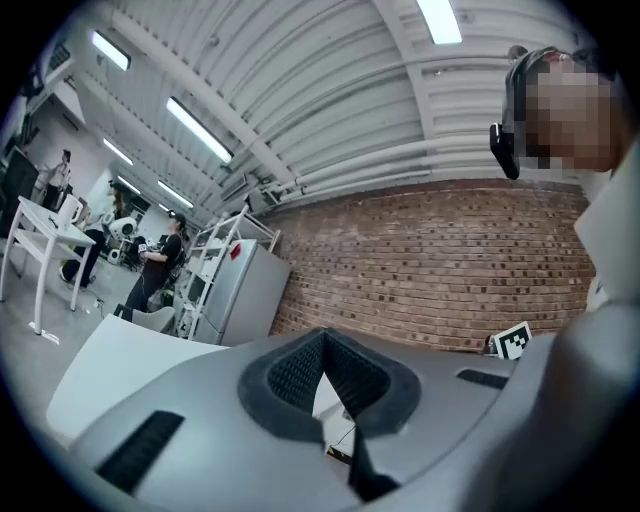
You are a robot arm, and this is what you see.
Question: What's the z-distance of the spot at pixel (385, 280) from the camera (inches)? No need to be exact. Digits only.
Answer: 45

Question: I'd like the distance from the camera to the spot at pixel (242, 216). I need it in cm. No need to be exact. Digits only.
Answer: 168

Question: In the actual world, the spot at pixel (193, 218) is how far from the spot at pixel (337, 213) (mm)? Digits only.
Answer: 5534

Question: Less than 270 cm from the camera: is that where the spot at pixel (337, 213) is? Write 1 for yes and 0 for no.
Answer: 1

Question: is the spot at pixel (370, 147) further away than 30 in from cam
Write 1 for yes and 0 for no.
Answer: 1

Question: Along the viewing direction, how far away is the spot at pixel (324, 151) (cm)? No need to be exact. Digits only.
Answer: 176

